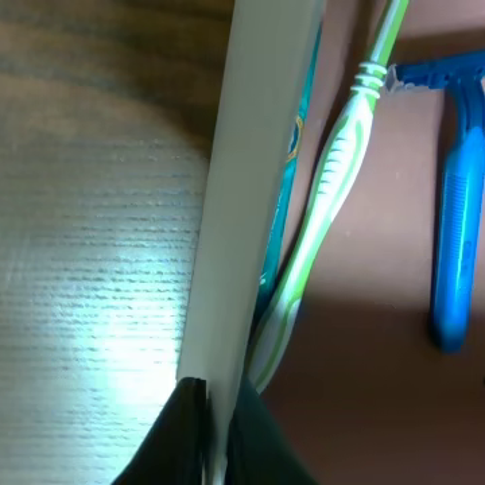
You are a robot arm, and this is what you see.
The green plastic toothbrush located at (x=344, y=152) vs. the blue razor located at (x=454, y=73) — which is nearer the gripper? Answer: The green plastic toothbrush.
